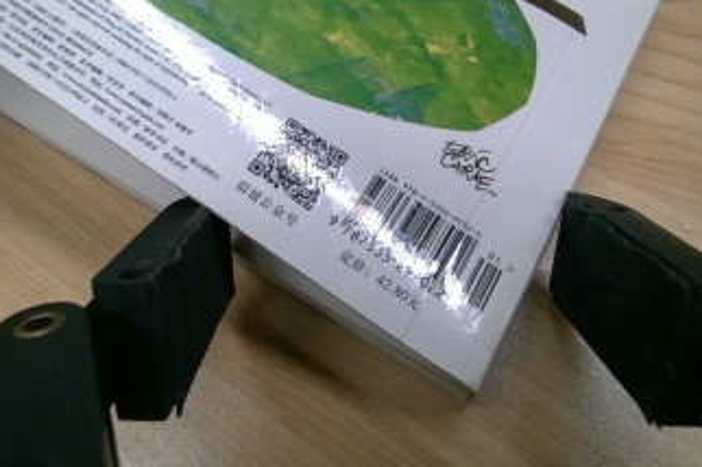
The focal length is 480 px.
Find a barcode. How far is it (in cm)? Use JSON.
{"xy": [389, 210], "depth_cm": 8.5}
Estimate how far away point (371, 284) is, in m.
0.080
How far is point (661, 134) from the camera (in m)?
0.124
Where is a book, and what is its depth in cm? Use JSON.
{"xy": [358, 90], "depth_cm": 9.2}
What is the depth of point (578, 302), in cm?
8.4
